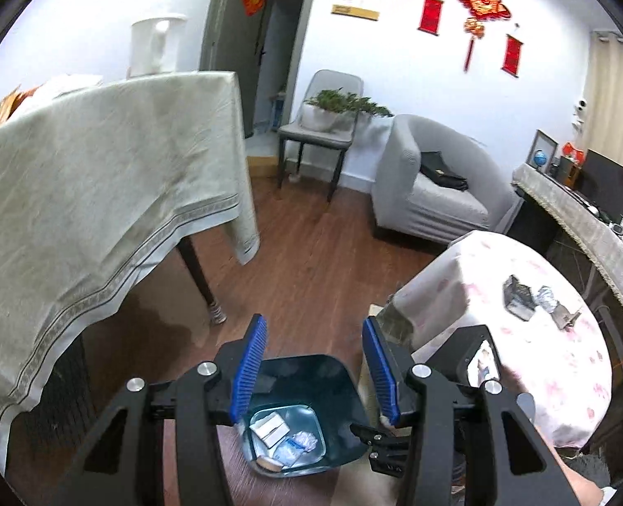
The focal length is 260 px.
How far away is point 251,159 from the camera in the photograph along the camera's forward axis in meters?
1.737

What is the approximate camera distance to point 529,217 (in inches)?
49.26

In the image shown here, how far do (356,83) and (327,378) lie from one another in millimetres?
1621

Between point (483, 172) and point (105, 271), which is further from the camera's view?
point (483, 172)

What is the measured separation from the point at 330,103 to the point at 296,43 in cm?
70.7

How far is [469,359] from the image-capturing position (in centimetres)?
13.6

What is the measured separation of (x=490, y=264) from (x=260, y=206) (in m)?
1.236

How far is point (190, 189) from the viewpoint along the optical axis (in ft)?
1.263

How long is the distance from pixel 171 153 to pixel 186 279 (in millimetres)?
700

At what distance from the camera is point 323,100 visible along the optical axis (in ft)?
3.851

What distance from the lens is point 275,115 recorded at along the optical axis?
3.042m

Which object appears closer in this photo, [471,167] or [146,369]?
[146,369]

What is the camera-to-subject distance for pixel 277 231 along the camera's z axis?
4.087 ft

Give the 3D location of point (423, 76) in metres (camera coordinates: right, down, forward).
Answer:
(0.720, -1.149, 1.234)

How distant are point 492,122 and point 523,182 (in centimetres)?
46.8

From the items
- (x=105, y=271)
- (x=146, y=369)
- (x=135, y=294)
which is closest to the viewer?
(x=105, y=271)

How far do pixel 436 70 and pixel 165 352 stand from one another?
6.642ft

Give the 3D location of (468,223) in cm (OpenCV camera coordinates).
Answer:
(80.0, -15.4, 111.8)

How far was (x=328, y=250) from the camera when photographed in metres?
1.191

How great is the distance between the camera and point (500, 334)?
0.816ft

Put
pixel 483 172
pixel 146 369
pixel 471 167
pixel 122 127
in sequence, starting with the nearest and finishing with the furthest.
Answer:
1. pixel 122 127
2. pixel 146 369
3. pixel 483 172
4. pixel 471 167

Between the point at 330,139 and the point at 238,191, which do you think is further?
the point at 330,139

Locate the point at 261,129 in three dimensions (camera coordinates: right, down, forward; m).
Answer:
(-0.628, -1.545, 2.877)
